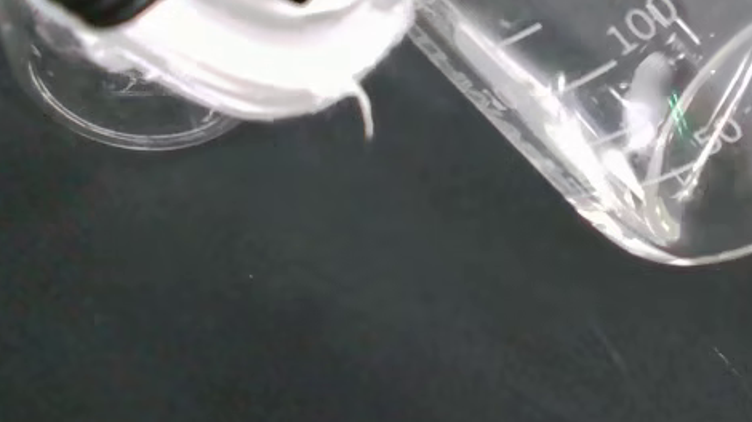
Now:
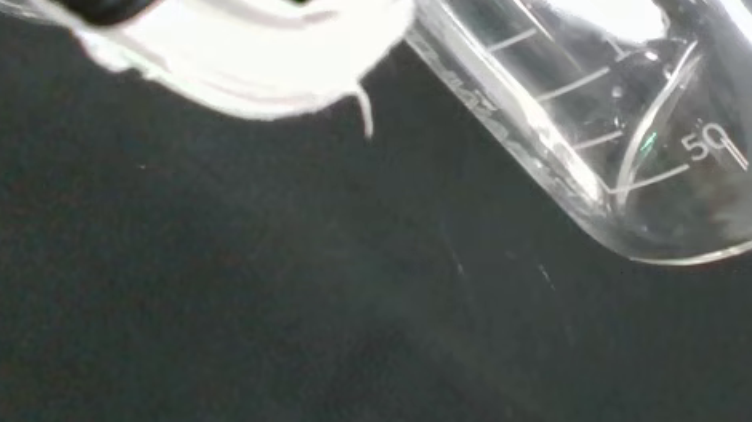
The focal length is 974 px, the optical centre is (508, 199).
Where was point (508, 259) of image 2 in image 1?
[672, 342]
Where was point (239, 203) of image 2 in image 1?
[353, 305]
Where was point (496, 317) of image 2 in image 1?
[669, 409]
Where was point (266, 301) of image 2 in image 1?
[394, 408]
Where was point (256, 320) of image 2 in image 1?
out of view
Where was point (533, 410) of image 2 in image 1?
out of view
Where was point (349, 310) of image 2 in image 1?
[490, 412]
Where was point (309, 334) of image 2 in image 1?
out of view
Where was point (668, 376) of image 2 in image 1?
out of view
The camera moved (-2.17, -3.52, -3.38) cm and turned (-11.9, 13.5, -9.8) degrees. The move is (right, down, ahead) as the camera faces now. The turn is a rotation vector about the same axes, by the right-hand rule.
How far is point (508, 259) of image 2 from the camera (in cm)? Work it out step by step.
In image 1: (672, 342)
Lens distortion: small
Without the rotation = (672, 342) rotated by (11.9, -13.5, 9.8) degrees = (432, 144)
Parallax in y = 144 − 259 = -115 px
Pixels from centre = 144 − 199 = -55 px
Depth = (focal length × move down − pixels from centre × move ahead) / parallax = (974 × (-3.52) − (-55) × (-3.38)) / (-115) = (-3428.48 − 185.9) / (-115) = -3614.38 / (-115) = 31.4 cm
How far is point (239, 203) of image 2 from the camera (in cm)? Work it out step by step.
In image 1: (353, 305)
Lens distortion: small
Without the rotation = (353, 305) rotated by (11.9, -13.5, 9.8) degrees = (104, 51)
Parallax in y = 51 − 203 = -152 px
Pixels from centre = 51 − 199 = -148 px
Depth = (focal length × move down − pixels from centre × move ahead) / parallax = (974 × (-3.52) − (-148) × (-3.38)) / (-152) = (-3428.48 − 500.24) / (-152) = -3928.72 / (-152) = 25.8 cm
